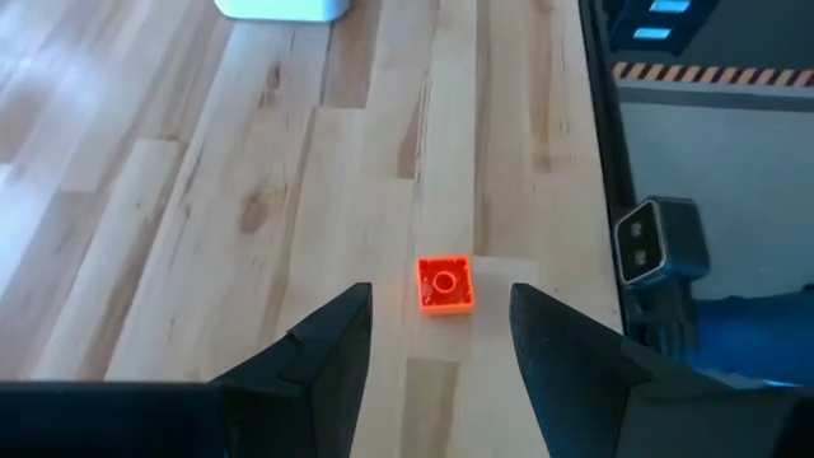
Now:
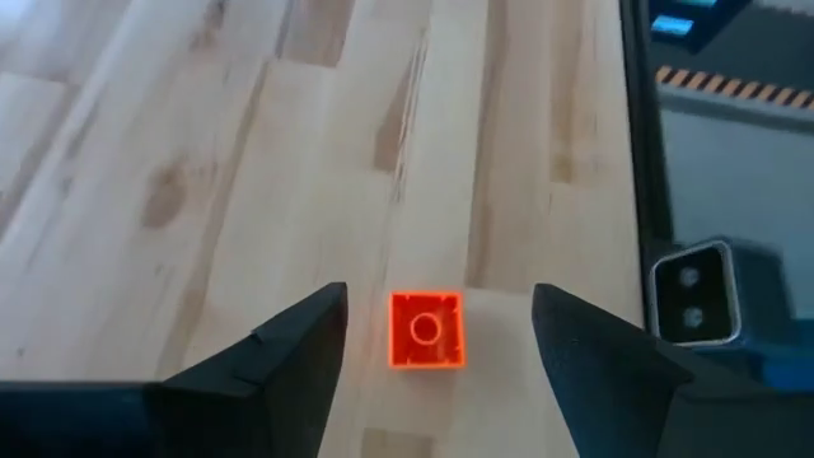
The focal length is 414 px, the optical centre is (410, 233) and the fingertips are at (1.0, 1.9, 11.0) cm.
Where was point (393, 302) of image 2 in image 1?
[419, 265]
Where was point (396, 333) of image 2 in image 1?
[423, 285]
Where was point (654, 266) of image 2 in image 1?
[616, 227]
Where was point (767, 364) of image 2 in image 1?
[693, 282]
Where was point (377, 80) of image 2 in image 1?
[395, 113]
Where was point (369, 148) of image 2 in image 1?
[393, 163]
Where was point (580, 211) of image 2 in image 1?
[559, 193]
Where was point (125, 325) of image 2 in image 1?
[236, 302]
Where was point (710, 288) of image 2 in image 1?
[648, 234]
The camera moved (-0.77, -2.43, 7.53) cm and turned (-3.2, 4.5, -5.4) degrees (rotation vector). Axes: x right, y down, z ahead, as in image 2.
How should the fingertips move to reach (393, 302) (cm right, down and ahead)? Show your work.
Same point in image 1: (419, 265)
Lens distortion: small
Without the rotation = (419, 265) rotated by (3.2, -4.5, 5.4) degrees = (385, 241)
Disparity in y = 241 − 302 = -61 px
Pixels from centre = 241 − 233 = 8 px
Depth = (focal length × move down − pixels from centre × move ahead) / disparity = (414 × (-2.43) − 8 × 7.53) / (-61) = (-1006.02 − 60.24) / (-61) = -1066.26 / (-61) = 17.5 cm
Right of the camera = (x − centre x) × depth / focal length = (393 − 410) × 17.5 / 414 = -0.7 cm
Down from the camera = (y − centre y) × depth / focal length = (302 − 233) × 17.5 / 414 = 2.9 cm
Offset = (right, down, depth) − fingertips = (-0.7, 2.9, 17.5) − (1.0, 1.9, 11.0) = (-1.7, 1.0, 6.5) cm
Between the fingers? no
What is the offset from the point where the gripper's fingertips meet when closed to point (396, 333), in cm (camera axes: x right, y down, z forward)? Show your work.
Same point in image 1: (423, 285)
Lens distortion: small
Without the rotation = (423, 285) rotated by (3.2, -4.5, 5.4) degrees = (387, 261)
Disparity in y = 261 − 333 = -72 px
Pixels from centre = 261 − 233 = 28 px
Depth = (focal length × move down − pixels from centre × move ahead) / disparity = (414 × (-2.43) − 28 × 7.53) / (-72) = (-1006.02 − 210.84) / (-72) = -1216.86 / (-72) = 16.9 cm
Right of the camera = (x − centre x) × depth / focal length = (396 − 410) × 16.9 / 414 = -0.6 cm
Down from the camera = (y − centre y) × depth / focal length = (333 − 233) × 16.9 / 414 = 4.1 cm
Offset = (right, down, depth) − fingertips = (-0.6, 4.1, 16.9) − (1.0, 1.9, 11.0) = (-1.6, 2.2, 5.9) cm
Between the fingers? no
